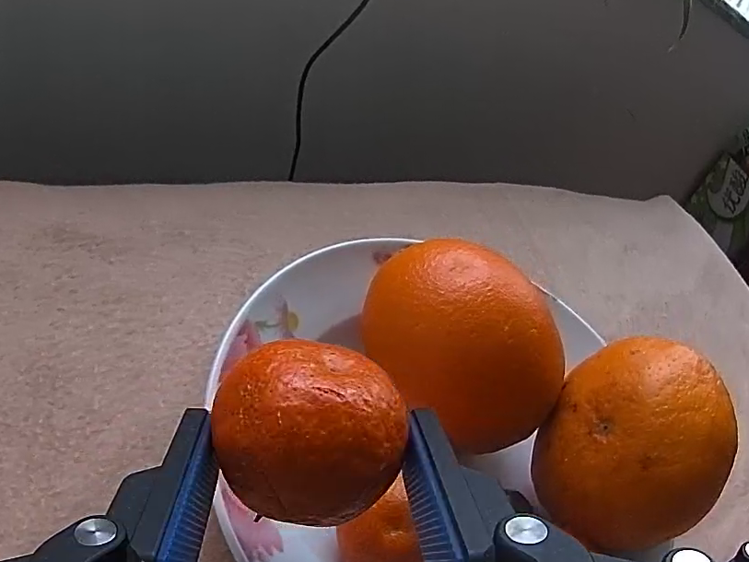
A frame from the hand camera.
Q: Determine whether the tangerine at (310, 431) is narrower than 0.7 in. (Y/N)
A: N
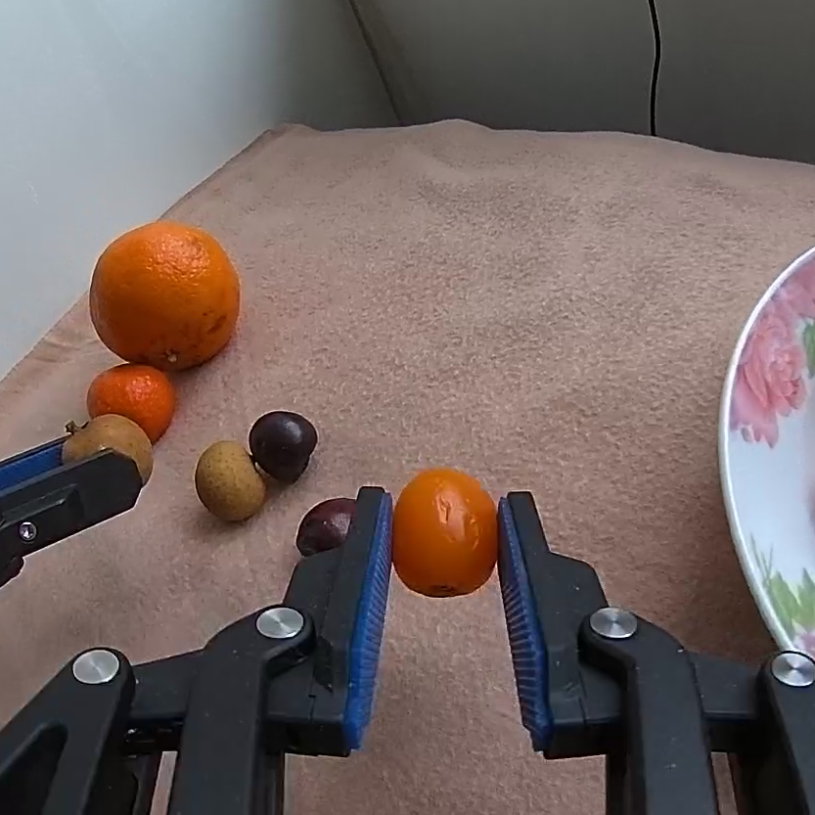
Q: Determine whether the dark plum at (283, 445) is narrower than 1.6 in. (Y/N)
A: Y
